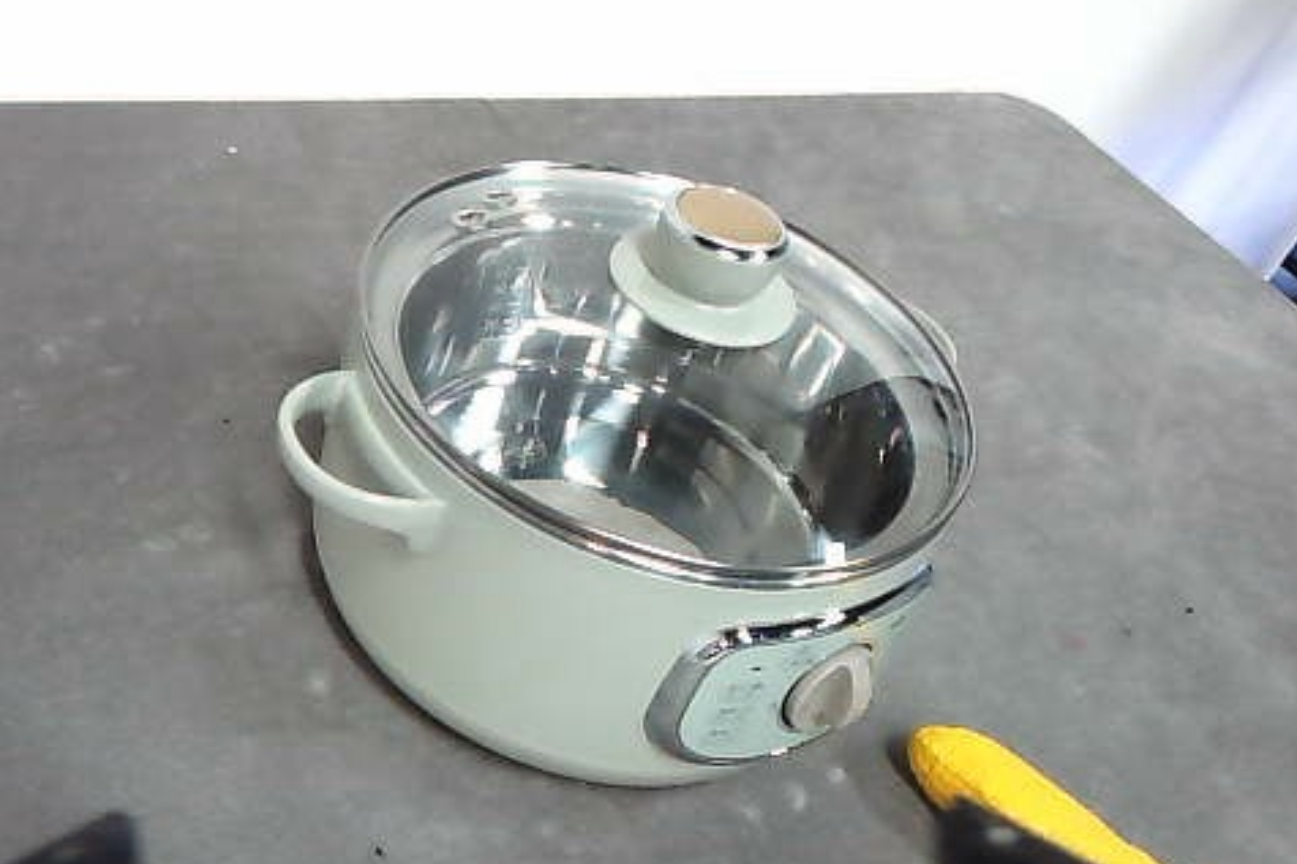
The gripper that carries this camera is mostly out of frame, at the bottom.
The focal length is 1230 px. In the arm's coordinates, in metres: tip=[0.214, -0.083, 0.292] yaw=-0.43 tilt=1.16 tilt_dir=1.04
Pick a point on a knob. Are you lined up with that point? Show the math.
Knob: pixel (832, 696)
Going straight down, the gripper lands: below the image
Gap right in the image ≈ 0.145 m
Gap up in the image ≈ 0.205 m
Image right, in the arm's axes = (cos(yaw), sin(yaw)) = (cos(-0.43), sin(-0.43)) = (0.909, -0.417)
Image up, in the arm's axes = (-sin(yaw), cos(yaw)) = (0.417, 0.909)
Move = gap right × image right + gap up × image up = 0.145 × (0.909, -0.417) + 0.205 × (0.417, 0.909) = (0.217, 0.126) m
Goal = tip + move = (0.214, -0.083) + (0.217, 0.126) = (0.431, 0.043) m
Distance to move = √(0.217² + 0.126²) = 0.251 m
Lined up (within 0.02 m)? 0.251 ≥ 0.02, so no
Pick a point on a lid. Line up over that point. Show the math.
Lid: pixel (821, 432)
Going straight down, the gripper lands: below the image
Gap right in the image ≈ 0.166 m
Gap up in the image ≈ 0.359 m
Image right, in the arm's axes = (cos(yaw), sin(yaw)) = (cos(-0.43), sin(-0.43)) = (0.909, -0.417)
Image up, in the arm's axes = (-sin(yaw), cos(yaw)) = (0.417, 0.909)
Move = gap right × image right + gap up × image up = 0.166 × (0.909, -0.417) + 0.359 × (0.417, 0.909) = (0.301, 0.257) m
Goal = tip + move = (0.214, -0.083) + (0.301, 0.257) = (0.515, 0.174) m
Distance to move = √(0.301² + 0.257²) = 0.396 m
Lined up before the move (within 0.02 m)? 0.396 ≥ 0.02, so no
